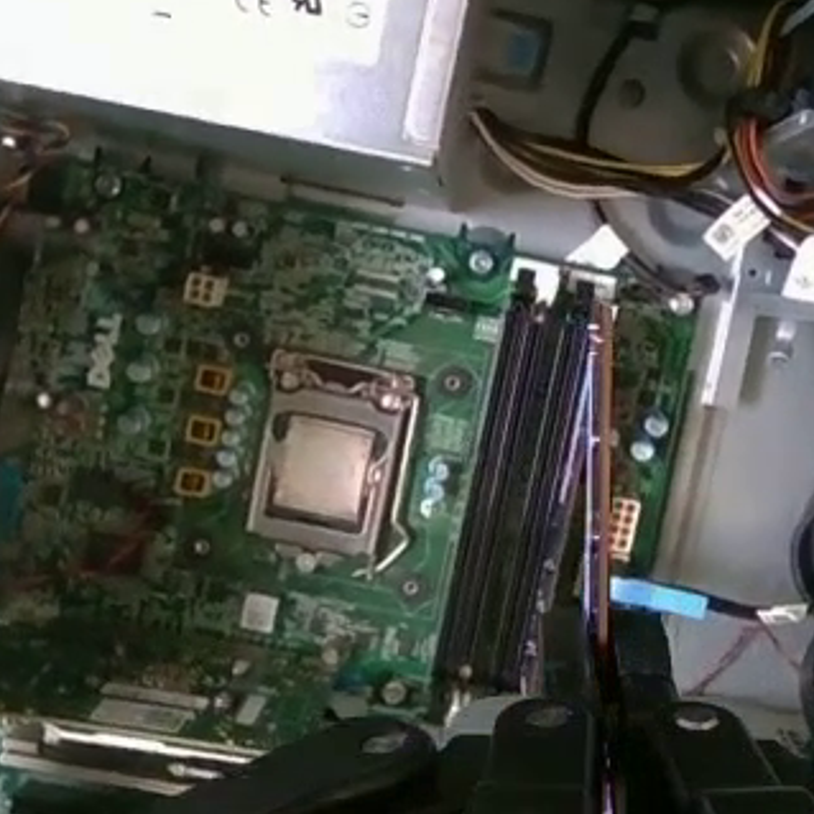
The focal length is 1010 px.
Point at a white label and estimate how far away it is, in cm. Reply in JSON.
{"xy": [741, 220], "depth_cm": 33.2}
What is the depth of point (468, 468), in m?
0.360
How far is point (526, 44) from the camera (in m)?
0.360
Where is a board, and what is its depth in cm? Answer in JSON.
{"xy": [169, 585], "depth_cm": 35.9}
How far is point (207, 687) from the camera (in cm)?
32.0
